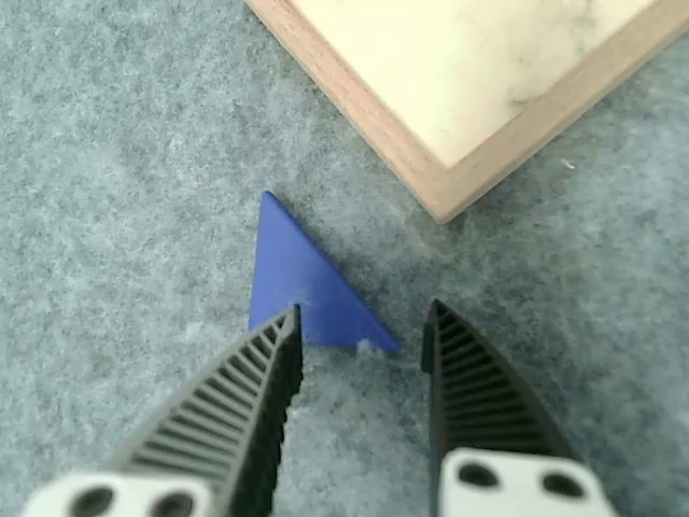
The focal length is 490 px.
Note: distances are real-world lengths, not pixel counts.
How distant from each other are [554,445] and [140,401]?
0.130m

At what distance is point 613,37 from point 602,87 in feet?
0.046

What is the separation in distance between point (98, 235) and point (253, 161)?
0.063m

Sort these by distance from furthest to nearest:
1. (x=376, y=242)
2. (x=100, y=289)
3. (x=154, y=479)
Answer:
(x=100, y=289) → (x=376, y=242) → (x=154, y=479)

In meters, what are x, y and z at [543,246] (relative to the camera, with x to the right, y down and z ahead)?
(0.058, -0.002, 0.136)

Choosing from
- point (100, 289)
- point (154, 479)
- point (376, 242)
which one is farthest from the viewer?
point (100, 289)

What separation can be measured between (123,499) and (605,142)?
13.9 cm

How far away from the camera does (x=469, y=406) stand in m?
0.092

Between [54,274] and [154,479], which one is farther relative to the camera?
[54,274]

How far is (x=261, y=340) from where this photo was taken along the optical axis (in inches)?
4.53

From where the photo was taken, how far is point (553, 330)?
133 millimetres

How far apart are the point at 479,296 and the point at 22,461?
168 millimetres

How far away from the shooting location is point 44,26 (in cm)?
18.9

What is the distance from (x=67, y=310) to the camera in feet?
0.573

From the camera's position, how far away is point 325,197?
153 mm

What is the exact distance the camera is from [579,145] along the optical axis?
136 mm

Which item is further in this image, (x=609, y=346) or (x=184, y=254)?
(x=184, y=254)

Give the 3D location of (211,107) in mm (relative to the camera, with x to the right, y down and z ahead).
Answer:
(-42, -50, 167)

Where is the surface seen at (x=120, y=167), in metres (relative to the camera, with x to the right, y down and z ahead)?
(-0.076, -0.031, 0.175)

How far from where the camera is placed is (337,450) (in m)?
0.141

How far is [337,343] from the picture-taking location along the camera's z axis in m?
0.138

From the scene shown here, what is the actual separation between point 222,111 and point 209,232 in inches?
1.63
